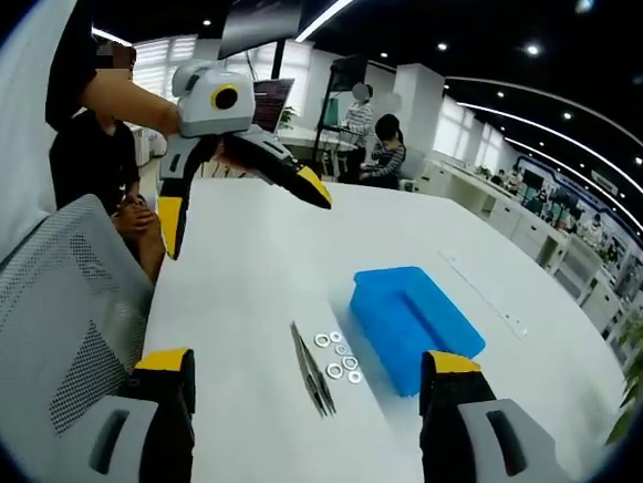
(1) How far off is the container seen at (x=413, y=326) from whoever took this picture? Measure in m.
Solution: 0.296
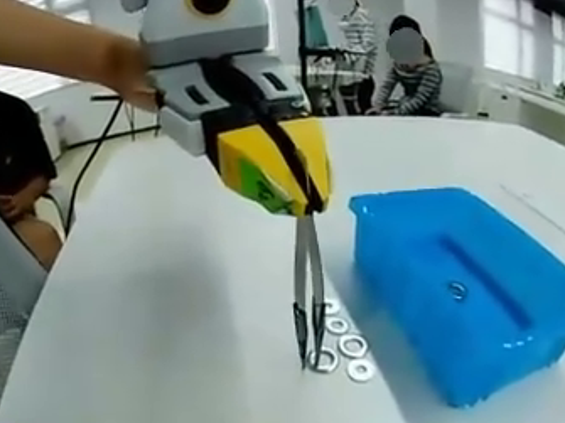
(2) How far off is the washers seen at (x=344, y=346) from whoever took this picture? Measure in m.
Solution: 0.202
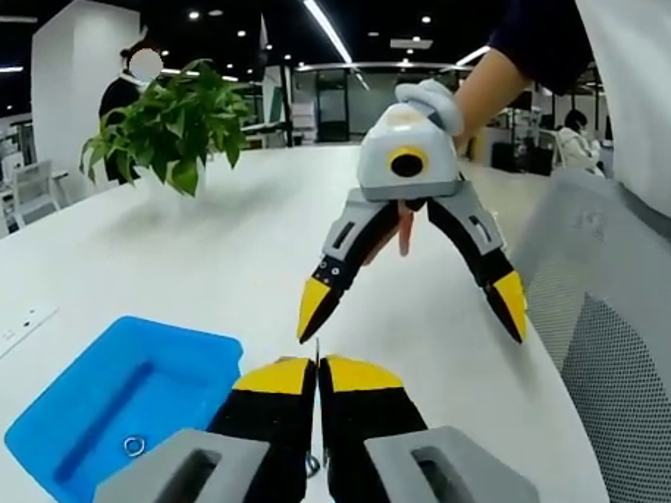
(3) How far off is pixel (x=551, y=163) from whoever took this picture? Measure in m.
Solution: 4.268
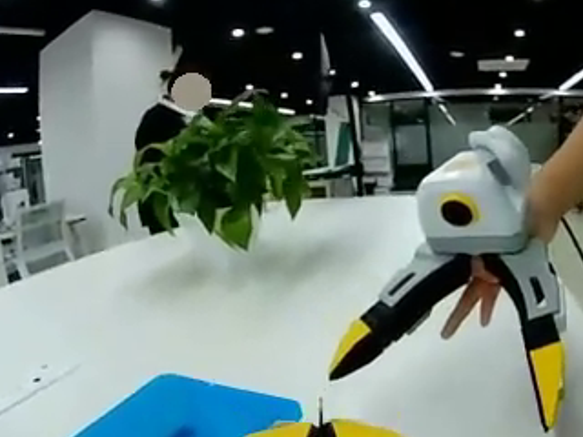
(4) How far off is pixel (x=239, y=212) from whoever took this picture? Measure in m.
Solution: 0.643
